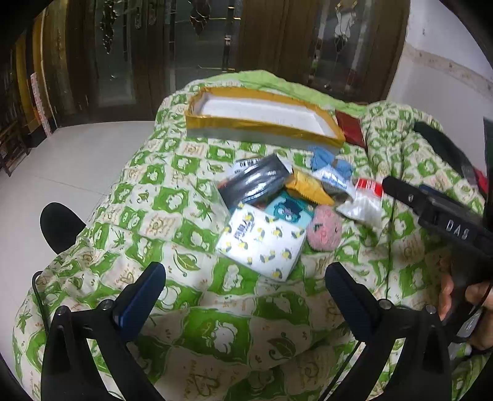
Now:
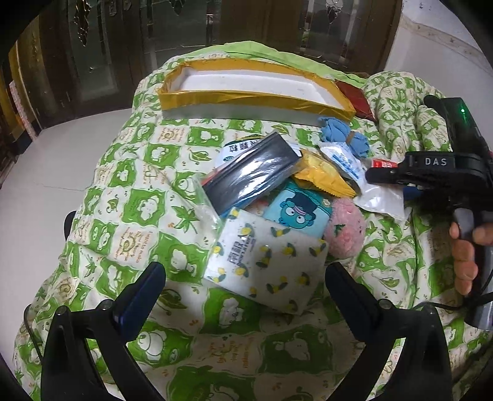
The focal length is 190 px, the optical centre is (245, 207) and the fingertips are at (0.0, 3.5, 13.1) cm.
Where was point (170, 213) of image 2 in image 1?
[192, 206]
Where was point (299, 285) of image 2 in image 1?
[283, 258]
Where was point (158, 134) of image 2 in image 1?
[183, 147]
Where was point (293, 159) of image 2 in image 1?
[284, 173]
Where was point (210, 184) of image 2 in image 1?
[224, 187]
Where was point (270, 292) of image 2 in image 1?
[262, 261]
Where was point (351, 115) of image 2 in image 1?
[342, 143]
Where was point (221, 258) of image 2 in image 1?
[229, 234]
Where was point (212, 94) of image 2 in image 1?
[228, 120]
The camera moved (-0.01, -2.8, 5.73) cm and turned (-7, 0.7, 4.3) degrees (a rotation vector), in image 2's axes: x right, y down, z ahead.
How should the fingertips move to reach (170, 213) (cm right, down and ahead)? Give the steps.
In image 1: (192, 206)
Lens distortion: small
With the camera's turn undone = (192, 206) rotated by (7, -0.7, -4.3) degrees = (188, 187)
Parallax in y = 187 - 213 = -26 px
Pixels from centre = 187 - 207 = -20 px
Depth = (focal length * move down - pixels from centre * move ahead) / parallax = (190 * (-2.8) - (-20) * 5.73) / (-26) = (-532 - (-114.6)) / (-26) = -417.4 / (-26) = 16.1 cm
Right of the camera ~ -6.7 cm
Down from the camera ~ 0.6 cm
From the fingertips = (right, down, depth) - fingertips = (-6.7, 0.6, 16.1) - (0.0, 3.5, 13.1) = (-6.7, -2.9, 3.0) cm
Would closing now pinch that exact spot? no
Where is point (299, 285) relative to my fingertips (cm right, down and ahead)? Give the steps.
In image 1: (283, 258)
Lens distortion: too large to triangulate
Depth ~ 11.3 cm
Right of the camera ~ 3.5 cm
Down from the camera ~ 5.1 cm
From the fingertips = (right, down, depth) - fingertips = (3.5, 5.1, 11.3) - (0.0, 3.5, 13.1) = (3.5, 1.6, -1.8) cm
Would closing now pinch that exact spot? maybe
